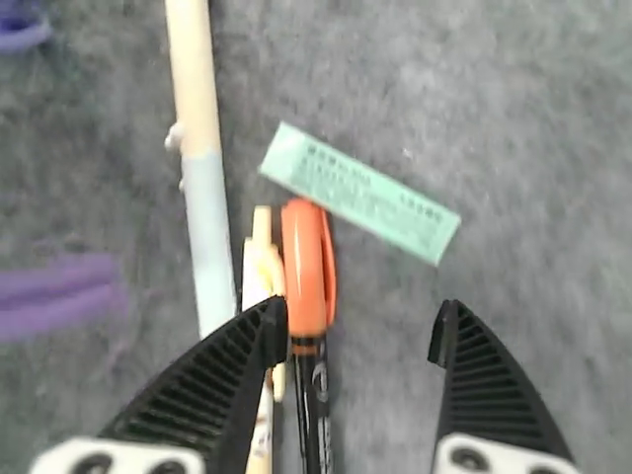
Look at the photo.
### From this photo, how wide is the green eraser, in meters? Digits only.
0.016

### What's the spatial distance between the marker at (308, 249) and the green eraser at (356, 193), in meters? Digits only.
0.023

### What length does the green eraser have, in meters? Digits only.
0.060

